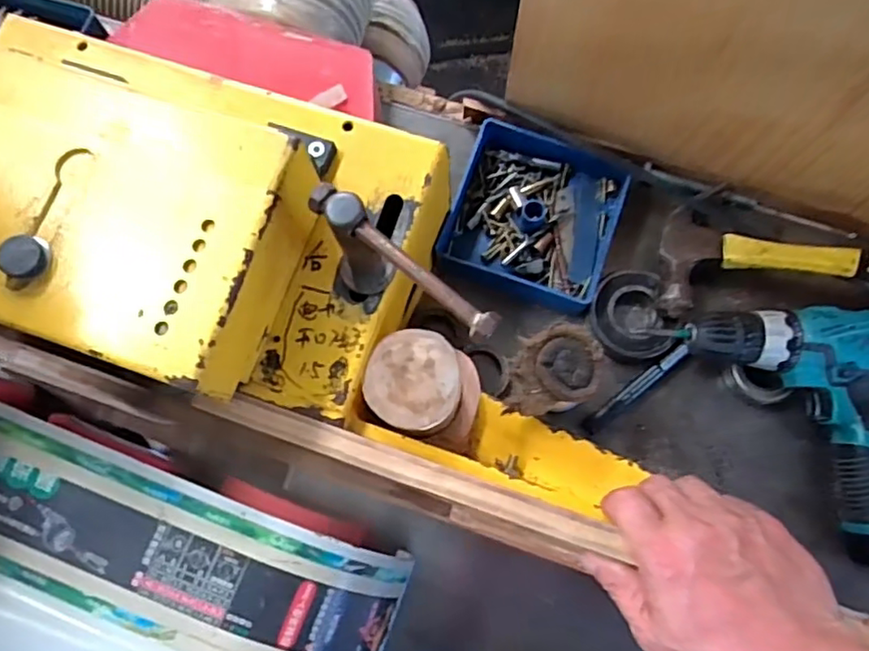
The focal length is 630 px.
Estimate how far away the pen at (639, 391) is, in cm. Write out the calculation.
Edges: (584, 430), (687, 347)
Physical span across the view ≈ 10.9 cm
Apparent span = √((687 - 584)² + (430 - 347)²) = 132 px
Distance = focal length × physical span / apparent span = 630 × 10.9 / 132 = 52.0 cm
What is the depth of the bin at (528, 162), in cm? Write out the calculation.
Edges: (456, 192), (610, 246)
Physical span across the view ≈ 14.3 cm
Apparent span = √((610 - 456)² + (246 - 192)²) = 163 px
Distance = focal length × physical span / apparent span = 630 × 14.3 / 163 = 55.3 cm
